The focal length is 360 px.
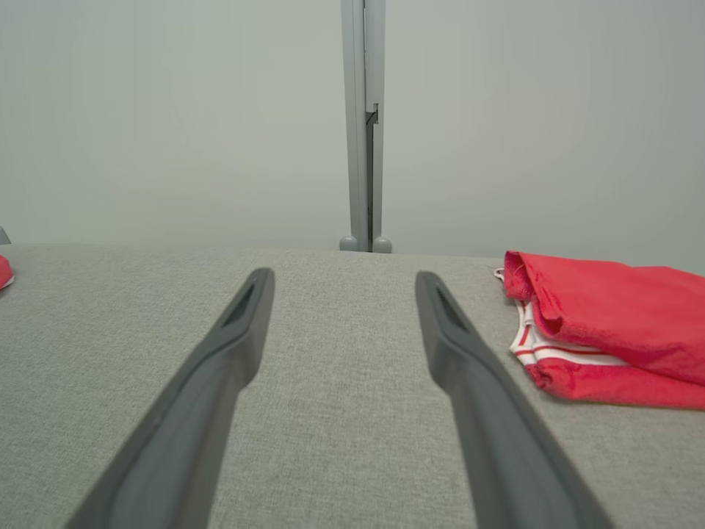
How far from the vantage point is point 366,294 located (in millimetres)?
354

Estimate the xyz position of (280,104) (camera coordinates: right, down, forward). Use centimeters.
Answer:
(-13.1, -28.7, 63.3)

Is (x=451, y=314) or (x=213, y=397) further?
(x=451, y=314)

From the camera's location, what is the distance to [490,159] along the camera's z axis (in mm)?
618

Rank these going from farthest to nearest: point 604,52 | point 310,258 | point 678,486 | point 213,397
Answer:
point 604,52 > point 310,258 > point 678,486 > point 213,397

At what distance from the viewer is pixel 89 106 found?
69.3 cm

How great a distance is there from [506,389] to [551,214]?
0.676 m

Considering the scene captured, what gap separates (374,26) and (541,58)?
26.0 cm

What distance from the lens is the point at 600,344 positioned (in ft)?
0.803

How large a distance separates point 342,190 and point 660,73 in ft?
1.746

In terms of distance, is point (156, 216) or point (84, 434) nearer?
point (84, 434)

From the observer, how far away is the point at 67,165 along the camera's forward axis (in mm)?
773

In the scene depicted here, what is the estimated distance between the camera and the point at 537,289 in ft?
0.999

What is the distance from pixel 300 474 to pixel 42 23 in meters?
0.900

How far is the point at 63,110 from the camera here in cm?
70.6

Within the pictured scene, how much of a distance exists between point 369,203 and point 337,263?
32.0 centimetres

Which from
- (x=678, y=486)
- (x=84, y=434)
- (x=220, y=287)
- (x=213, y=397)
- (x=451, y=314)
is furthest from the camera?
(x=220, y=287)

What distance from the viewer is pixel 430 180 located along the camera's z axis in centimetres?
65.6

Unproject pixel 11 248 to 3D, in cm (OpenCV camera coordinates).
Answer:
(-52.1, -2.4, 51.9)

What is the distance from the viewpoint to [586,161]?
0.591 meters

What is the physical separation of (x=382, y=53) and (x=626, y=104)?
0.389 meters

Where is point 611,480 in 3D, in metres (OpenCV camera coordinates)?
(0.146, 0.122, 0.196)

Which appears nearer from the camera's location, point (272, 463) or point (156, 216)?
point (272, 463)
